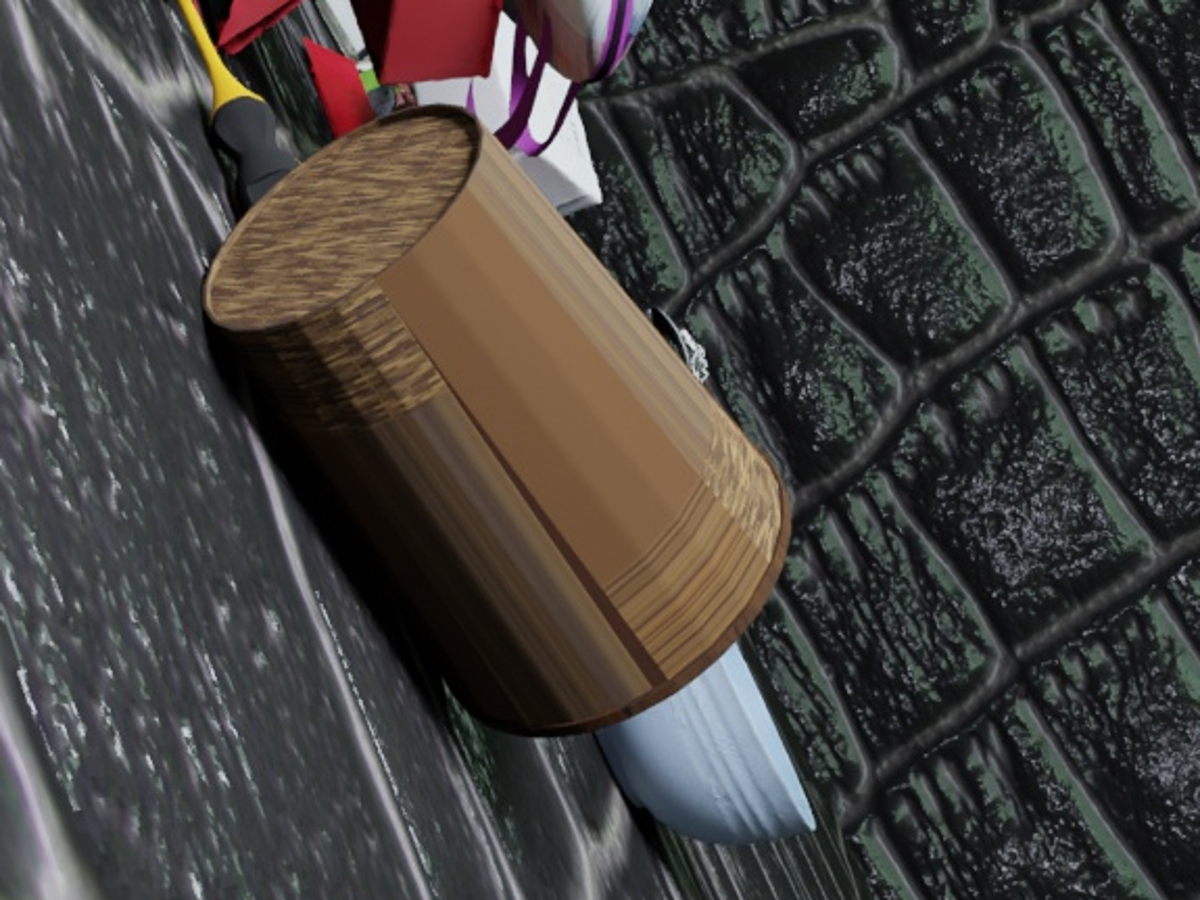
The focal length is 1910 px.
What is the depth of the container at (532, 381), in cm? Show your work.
Edges: (321, 149), (688, 684)
Actual size ~ 20.6 cm
Size in pixels = sqrt((688 - 321)**2 + (684 - 149)**2) = 649 px
Distance = focal length * actual size / size in pixels = 1910 * 20.6 / 649 = 60.6 cm
